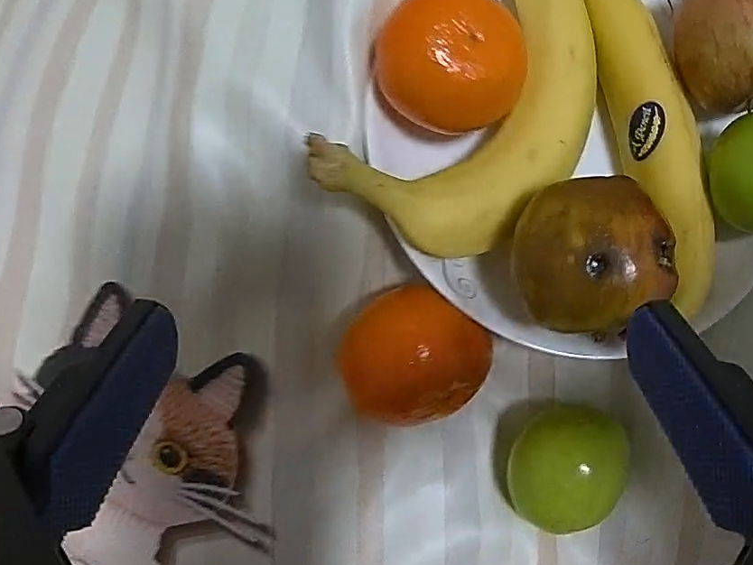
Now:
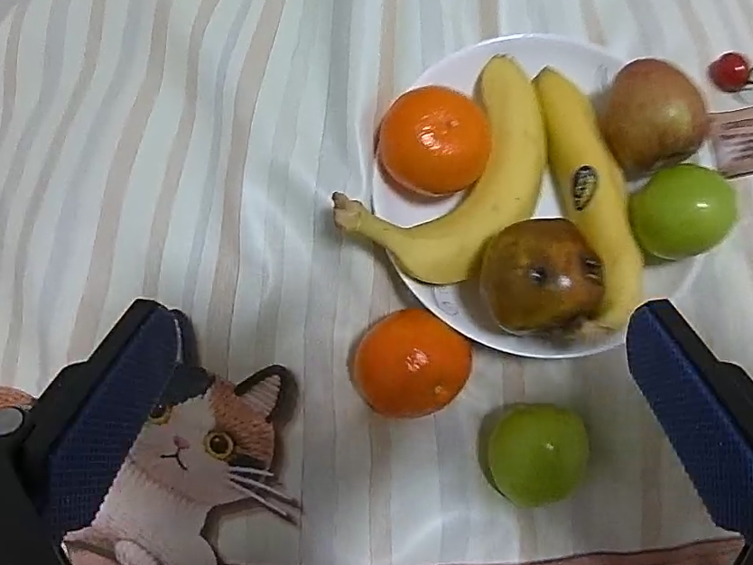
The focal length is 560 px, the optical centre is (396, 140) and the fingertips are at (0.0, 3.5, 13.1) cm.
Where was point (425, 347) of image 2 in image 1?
[433, 340]
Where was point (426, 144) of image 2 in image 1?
[441, 64]
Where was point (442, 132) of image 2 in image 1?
[463, 47]
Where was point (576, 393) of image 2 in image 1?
[618, 398]
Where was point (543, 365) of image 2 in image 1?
[580, 363]
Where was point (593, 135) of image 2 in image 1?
[659, 61]
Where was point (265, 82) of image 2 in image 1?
out of view
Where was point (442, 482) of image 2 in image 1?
[448, 499]
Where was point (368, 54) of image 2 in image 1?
out of view
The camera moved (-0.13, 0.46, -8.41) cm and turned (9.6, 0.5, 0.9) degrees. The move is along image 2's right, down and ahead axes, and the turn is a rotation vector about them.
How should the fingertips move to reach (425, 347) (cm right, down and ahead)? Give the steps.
Same point in image 1: (433, 340)
Lens distortion: small
With the camera's turn undone = (433, 340) rotated by (-9.6, -0.5, -0.9) degrees = (435, 453)
Disparity in y = 453 - 347 = 106 px
Pixels from centre = 453 - 140 = 313 px
Depth = (focal length * move down - pixels from centre * move ahead) / disparity = (560 * 0.46 - 313 * (-8.41)) / 106 = (257.6 - (-2632.33)) / 106 = 2889.93 / 106 = 27.3 cm
Right of the camera ~ 1.5 cm
Down from the camera ~ 10.6 cm
From the fingertips = (right, down, depth) - fingertips = (1.5, 10.6, 27.3) - (0.0, 3.5, 13.1) = (1.5, 7.1, 14.2) cm
Between the fingers? no
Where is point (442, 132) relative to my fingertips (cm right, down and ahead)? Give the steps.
Same point in image 1: (463, 47)
Lens distortion: small
With the camera's turn undone = (463, 47) rotated by (-9.6, -0.5, -0.9) degrees = (456, 141)
Disparity in x = 456 - 442 = 14 px
Pixels from centre = 456 - 396 = 60 px
Depth = (focal length * move right - pixels from centre * move ahead) / disparity = (560 * (-0.13) - 60 * (-8.41)) / 14 = (-72.8 - (-504.6)) / 14 = 431.8 / 14 = 30.8 cm
Right of the camera = (x - centre x) * depth / focal length = (442 - 396) * 30.8 / 560 = 2.5 cm
Down from the camera = (y - centre y) * depth / focal length = (132 - 140) * 30.8 / 560 = -0.4 cm
From the fingertips = (right, down, depth) - fingertips = (2.5, -0.4, 30.8) - (0.0, 3.5, 13.1) = (2.5, -3.9, 17.7) cm
Between the fingers? no
